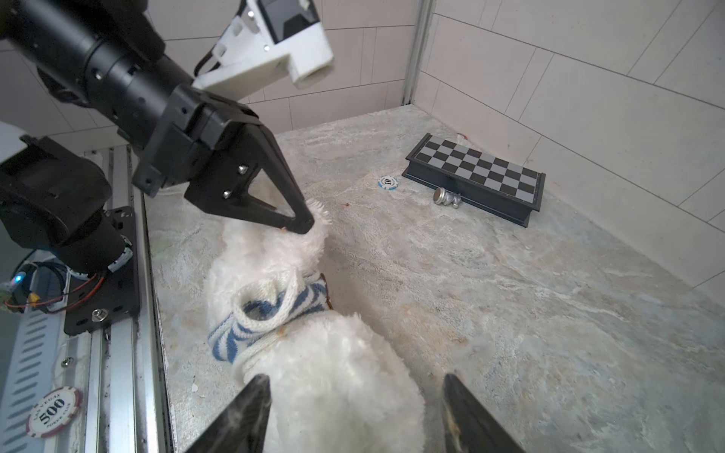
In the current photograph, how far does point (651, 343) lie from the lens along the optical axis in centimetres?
33.8

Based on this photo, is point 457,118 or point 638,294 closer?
point 638,294

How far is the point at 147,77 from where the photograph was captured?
15.4 centimetres

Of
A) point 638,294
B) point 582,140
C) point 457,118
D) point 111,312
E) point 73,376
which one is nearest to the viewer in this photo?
point 73,376

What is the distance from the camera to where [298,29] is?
0.503 ft

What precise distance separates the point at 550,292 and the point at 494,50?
0.50 meters

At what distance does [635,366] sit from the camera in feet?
1.04

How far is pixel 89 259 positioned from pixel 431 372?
16.95 inches

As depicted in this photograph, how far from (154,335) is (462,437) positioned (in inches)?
14.23

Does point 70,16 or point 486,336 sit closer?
point 70,16

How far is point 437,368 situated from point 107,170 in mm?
650

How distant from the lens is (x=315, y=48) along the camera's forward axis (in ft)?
0.52

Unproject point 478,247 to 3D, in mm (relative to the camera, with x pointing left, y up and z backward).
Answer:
(-213, -6, -422)

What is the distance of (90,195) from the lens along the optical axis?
0.28 meters

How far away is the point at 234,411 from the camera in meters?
0.07

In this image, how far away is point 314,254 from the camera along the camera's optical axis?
208 mm

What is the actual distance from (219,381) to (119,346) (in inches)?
5.00

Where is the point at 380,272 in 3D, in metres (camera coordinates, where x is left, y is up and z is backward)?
(-0.046, -0.041, -0.379)

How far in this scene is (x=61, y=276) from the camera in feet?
1.06

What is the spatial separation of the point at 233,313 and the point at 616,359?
0.45m

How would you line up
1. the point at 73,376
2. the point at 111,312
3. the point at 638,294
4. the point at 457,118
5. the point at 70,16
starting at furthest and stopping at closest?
the point at 457,118 > the point at 638,294 > the point at 111,312 > the point at 73,376 > the point at 70,16

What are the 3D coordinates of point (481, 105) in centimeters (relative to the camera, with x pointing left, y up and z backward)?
(-32.4, 31.6, -62.5)

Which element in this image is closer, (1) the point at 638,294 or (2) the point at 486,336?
(2) the point at 486,336
